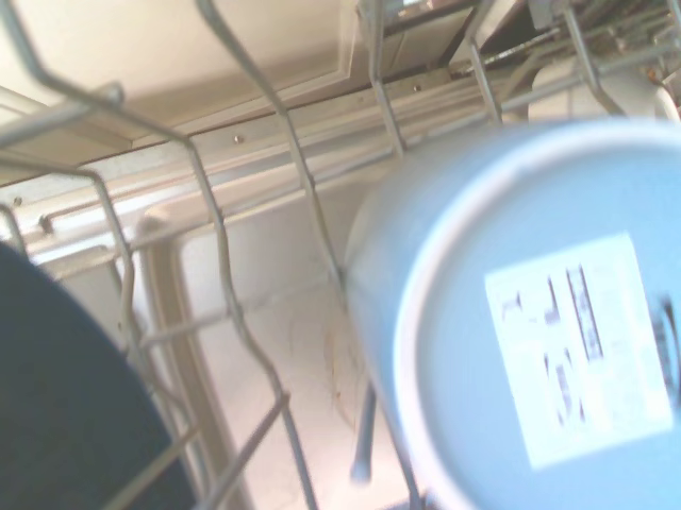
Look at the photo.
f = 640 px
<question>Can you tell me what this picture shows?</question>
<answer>It shows a close-up of a wire dishwasher rack holding an upside-down light blue cup-like item with a label on its base, with a dark rounded object at the left.</answer>
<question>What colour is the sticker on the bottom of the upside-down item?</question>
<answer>White with dark print</answer>
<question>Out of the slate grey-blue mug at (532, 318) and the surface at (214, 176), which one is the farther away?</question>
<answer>the surface at (214, 176)</answer>
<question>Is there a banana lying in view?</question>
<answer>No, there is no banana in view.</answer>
